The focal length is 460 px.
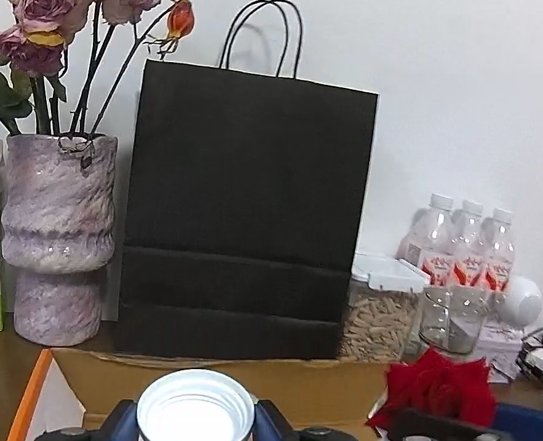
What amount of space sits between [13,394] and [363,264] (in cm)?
43.5

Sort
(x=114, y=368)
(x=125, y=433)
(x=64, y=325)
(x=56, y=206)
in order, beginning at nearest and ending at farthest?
(x=125, y=433) → (x=114, y=368) → (x=56, y=206) → (x=64, y=325)

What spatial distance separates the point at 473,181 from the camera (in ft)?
2.190

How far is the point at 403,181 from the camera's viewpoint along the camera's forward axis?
0.646 meters

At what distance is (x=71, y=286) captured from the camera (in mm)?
477

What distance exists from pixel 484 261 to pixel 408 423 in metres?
0.553

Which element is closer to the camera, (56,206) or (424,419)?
(424,419)

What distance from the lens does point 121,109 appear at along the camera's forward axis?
0.553 meters

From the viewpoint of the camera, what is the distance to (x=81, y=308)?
490 mm

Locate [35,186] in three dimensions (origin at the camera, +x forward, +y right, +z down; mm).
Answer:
(430, -240, -43)

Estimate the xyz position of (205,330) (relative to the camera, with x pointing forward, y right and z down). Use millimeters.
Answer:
(504, -74, 124)

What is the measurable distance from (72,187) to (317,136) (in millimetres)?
262

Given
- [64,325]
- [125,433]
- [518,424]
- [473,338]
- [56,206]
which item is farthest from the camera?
[473,338]

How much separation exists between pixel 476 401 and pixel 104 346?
0.443m

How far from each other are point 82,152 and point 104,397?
247 millimetres

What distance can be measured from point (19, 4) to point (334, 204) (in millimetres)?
371

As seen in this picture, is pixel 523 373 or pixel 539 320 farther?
pixel 539 320

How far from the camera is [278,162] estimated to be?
49.3 centimetres

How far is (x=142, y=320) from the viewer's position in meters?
0.487

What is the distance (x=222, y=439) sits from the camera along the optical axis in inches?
4.84

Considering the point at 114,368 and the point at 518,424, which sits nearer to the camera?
the point at 518,424

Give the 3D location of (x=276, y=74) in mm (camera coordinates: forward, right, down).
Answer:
(585, 11, -193)

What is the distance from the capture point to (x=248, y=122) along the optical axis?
0.483 meters
